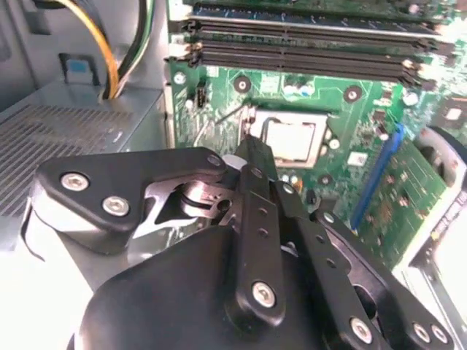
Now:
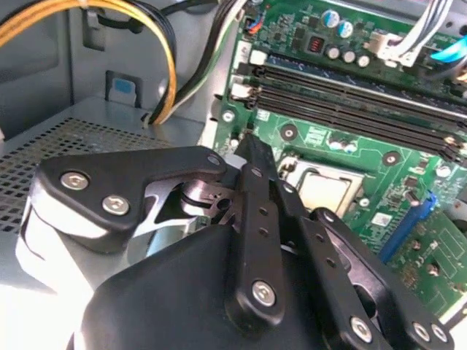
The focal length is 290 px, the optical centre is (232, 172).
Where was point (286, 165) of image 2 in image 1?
[247, 119]
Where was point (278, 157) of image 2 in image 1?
[238, 112]
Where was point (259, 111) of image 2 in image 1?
[207, 67]
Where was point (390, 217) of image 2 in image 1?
[366, 155]
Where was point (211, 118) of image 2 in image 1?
[166, 83]
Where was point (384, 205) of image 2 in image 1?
[357, 144]
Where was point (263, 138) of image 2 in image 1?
[219, 94]
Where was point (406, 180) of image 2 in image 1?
[373, 114]
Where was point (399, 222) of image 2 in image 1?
[375, 158]
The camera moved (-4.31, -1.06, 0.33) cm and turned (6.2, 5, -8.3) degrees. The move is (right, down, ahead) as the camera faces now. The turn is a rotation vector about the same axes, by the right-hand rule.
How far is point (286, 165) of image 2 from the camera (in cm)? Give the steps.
Match in image 1: (247, 119)
Lens distortion: small
Corrected for the turn = (247, 119) rotated by (-6.2, -5, 8.3) degrees = (227, 152)
Shift in x = 227 - 286 = -59 px
Pixels from centre = 227 - 232 = -5 px
Depth = (focal length * move right - pixels from centre * move ahead) / shift = (290 * (-4.31) - (-5) * 0.33) / (-59) = (-1249.9 - (-1.65)) / (-59) = -1248.25 / (-59) = 21.2 cm
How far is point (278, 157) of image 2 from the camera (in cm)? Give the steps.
Match in image 1: (238, 112)
Lens distortion: small
Corrected for the turn = (238, 112) rotated by (-6.2, -5, 8.3) degrees = (219, 144)
Shift in x = 219 - 278 = -59 px
Pixels from centre = 219 - 232 = -13 px
Depth = (focal length * move right - pixels from centre * move ahead) / shift = (290 * (-4.31) - (-13) * 0.33) / (-59) = (-1249.9 - (-4.29)) / (-59) = -1245.61 / (-59) = 21.1 cm
